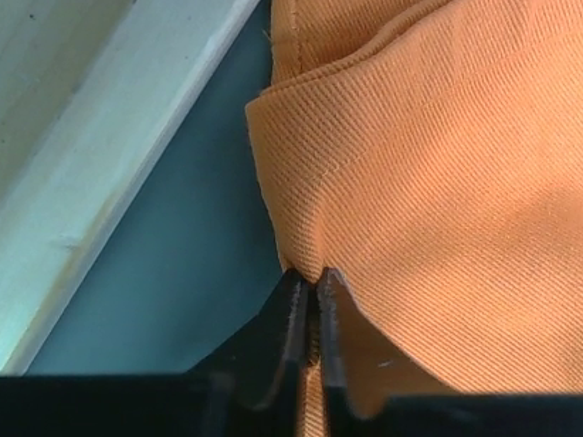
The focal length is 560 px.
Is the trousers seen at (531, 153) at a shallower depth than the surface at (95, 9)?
no

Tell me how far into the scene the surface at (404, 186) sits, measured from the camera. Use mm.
About 153 millimetres.

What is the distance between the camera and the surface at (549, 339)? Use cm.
Its depth is about 16.7 centimetres.

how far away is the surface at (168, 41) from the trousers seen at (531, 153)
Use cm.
They're about 11.7 centimetres apart.

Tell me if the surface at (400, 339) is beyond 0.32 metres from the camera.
no

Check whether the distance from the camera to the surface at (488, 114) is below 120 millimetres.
no

